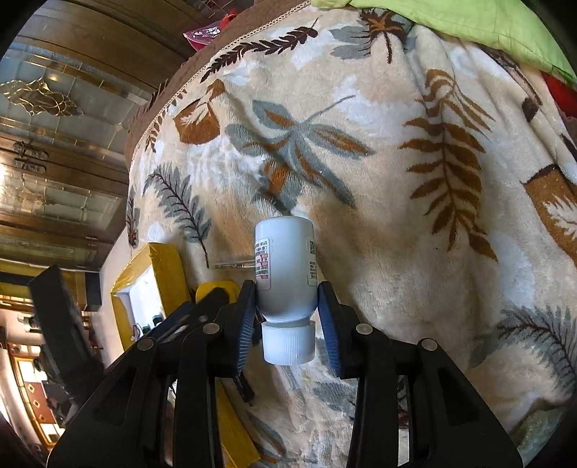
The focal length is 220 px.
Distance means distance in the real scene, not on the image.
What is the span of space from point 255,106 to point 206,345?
0.811 ft

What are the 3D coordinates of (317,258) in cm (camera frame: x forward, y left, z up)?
(17.2, -2.4, -1.8)

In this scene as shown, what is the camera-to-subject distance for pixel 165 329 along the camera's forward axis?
0.563ft

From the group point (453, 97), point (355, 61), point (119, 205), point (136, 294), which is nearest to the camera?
point (453, 97)

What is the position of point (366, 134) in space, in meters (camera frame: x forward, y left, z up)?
(0.163, -0.067, 0.084)

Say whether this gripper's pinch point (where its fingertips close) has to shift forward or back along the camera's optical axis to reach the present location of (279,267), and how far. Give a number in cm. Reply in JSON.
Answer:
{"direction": "back", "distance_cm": 2.1}

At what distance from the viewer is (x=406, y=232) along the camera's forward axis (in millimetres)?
141

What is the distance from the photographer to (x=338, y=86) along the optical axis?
18.1 centimetres

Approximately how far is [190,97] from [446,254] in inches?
16.73

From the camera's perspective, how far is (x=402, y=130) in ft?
0.46

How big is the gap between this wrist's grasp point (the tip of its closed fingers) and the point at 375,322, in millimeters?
71

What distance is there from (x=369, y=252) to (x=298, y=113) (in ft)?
0.49

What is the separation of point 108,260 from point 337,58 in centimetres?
243.8

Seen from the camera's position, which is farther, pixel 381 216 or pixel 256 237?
pixel 381 216

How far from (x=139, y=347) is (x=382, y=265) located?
0.502ft

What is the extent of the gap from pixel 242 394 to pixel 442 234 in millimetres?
245

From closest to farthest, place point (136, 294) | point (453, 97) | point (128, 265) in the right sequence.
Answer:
point (453, 97) → point (128, 265) → point (136, 294)

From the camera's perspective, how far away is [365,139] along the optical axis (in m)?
0.16

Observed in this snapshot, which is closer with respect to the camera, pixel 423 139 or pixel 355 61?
pixel 423 139

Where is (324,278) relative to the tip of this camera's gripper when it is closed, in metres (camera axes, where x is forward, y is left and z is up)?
(0.038, -0.028, 0.004)

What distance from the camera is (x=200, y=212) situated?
251 millimetres

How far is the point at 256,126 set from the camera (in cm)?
21.9

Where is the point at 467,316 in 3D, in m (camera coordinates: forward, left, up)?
(0.109, -0.126, -0.057)

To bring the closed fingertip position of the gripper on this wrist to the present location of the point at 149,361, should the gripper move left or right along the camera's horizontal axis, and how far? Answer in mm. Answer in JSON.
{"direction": "left", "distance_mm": 49}

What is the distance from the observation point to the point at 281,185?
0.615ft

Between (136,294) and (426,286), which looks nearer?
(426,286)

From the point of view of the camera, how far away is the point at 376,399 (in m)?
0.04
